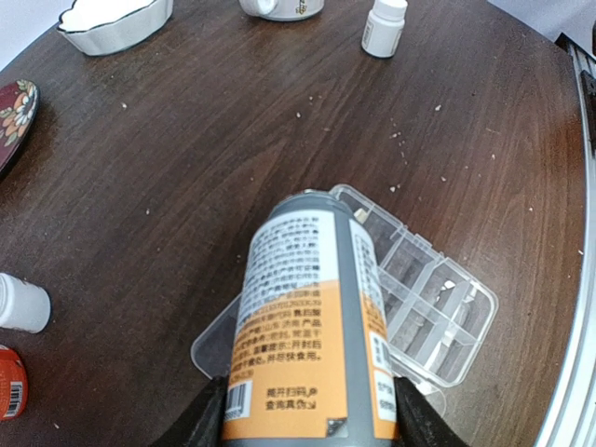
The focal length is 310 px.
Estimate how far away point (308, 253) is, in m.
0.098
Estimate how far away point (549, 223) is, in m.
0.212
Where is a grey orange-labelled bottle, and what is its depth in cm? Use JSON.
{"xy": [311, 379], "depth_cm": 6.8}
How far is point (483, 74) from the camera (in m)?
0.276
